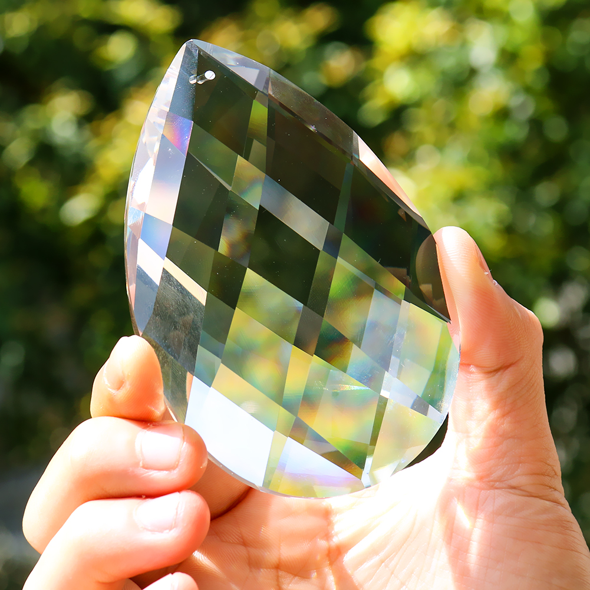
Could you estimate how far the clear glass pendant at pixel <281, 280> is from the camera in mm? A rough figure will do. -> About 200 millimetres
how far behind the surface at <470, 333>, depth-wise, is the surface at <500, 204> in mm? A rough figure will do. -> About 71 millimetres
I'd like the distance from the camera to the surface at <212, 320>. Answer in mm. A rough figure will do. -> About 200 millimetres
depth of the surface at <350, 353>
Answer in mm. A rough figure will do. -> About 204 millimetres
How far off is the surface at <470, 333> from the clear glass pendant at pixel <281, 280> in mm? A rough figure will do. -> About 51 millimetres
